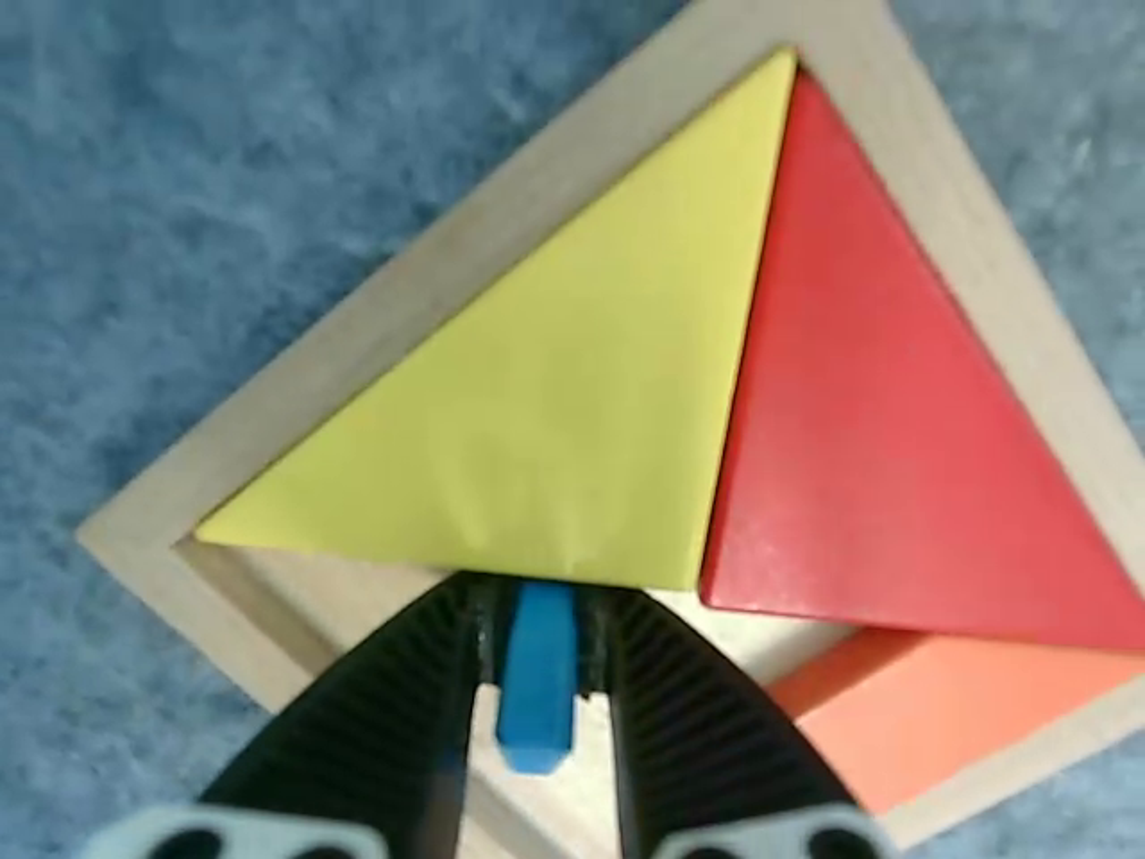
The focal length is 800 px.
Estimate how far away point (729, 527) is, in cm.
10.8
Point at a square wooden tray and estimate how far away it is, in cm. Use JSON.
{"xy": [160, 535], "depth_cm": 11.3}
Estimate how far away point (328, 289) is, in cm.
10.9
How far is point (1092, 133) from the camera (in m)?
0.102
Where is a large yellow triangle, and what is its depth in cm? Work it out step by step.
Pixel: (539, 396)
Opposite edges: (488, 290), (702, 552)
Apparent size = √((702 − 488)² + (552 − 290)²) = 338 px
True size ≈ 4.5 cm
Depth = focal length × true size / apparent size = 800 × 4.5 / 338 = 10.7 cm
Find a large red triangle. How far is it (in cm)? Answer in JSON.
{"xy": [877, 410], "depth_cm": 10.2}
